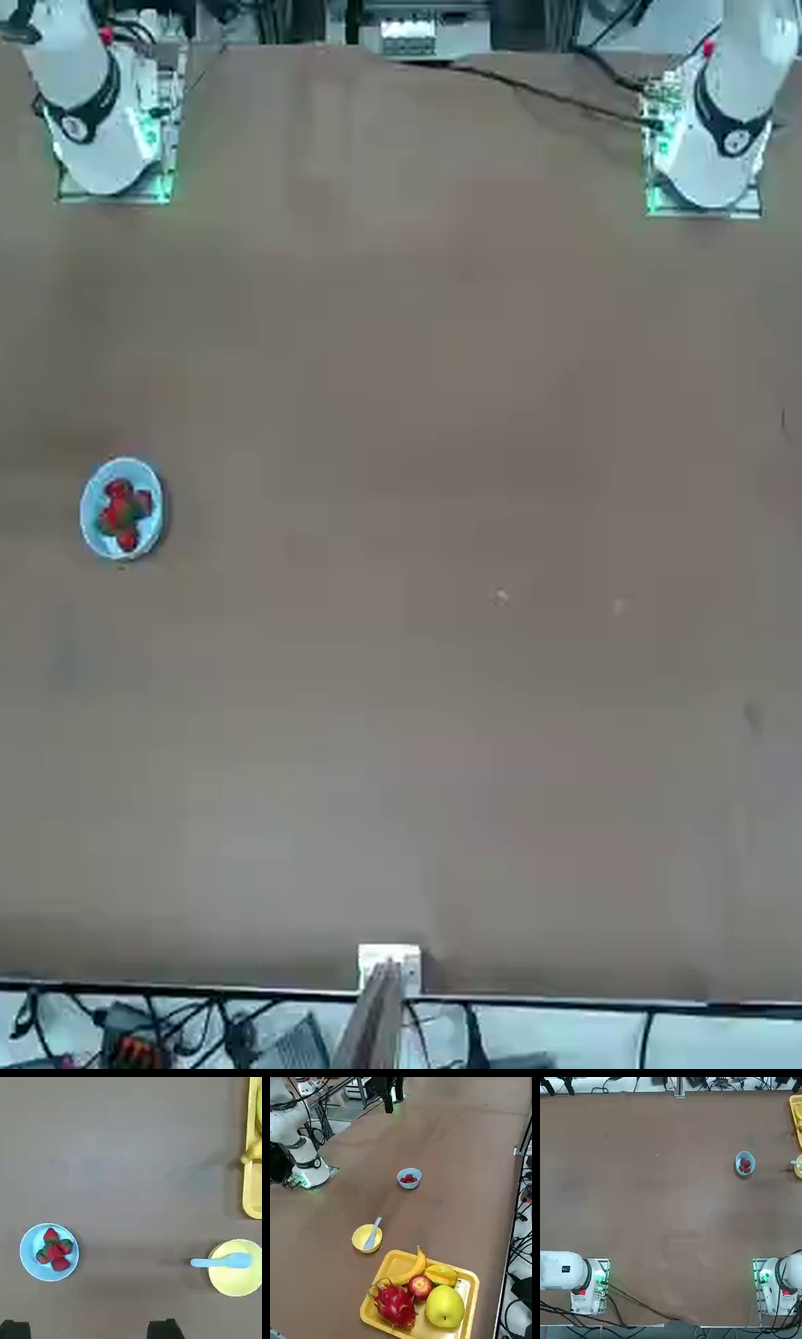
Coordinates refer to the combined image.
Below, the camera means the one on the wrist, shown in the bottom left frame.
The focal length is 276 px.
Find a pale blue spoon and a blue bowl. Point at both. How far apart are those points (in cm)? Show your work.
Pale blue spoon: at (222, 1262), depth ≈ 55.0 cm
Blue bowl: at (27, 1252), depth ≈ 56.7 cm
Difference across the image ≈ 39.7 cm
Depth difference = 56.7 - 55.0 = 1.7 cm
Straight-line distance = √(difference across the image² + depth difference²) = √(39.7² + 1.7²) = 39.7 cm
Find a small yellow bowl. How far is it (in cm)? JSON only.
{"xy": [238, 1283], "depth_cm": 57.6}
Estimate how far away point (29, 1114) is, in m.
0.554
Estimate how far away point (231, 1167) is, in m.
0.564
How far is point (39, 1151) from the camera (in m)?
0.565
